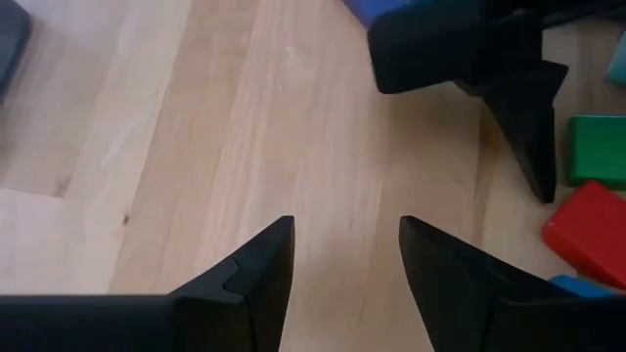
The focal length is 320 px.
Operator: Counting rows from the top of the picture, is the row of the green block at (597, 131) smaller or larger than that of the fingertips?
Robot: Smaller.
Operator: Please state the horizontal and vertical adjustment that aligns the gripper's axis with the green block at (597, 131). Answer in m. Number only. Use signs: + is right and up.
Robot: [0.122, 0.026]
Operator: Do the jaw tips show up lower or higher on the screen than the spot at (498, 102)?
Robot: Lower.
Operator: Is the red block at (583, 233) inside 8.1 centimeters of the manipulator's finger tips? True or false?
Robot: False.
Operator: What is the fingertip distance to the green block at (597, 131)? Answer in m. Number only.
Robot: 0.135
